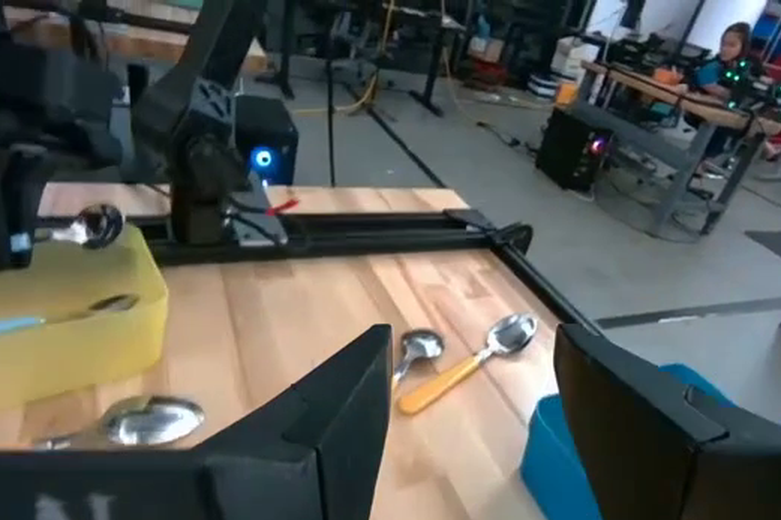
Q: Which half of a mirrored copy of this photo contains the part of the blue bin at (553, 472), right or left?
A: Left
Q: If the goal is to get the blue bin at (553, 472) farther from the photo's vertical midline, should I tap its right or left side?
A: Left
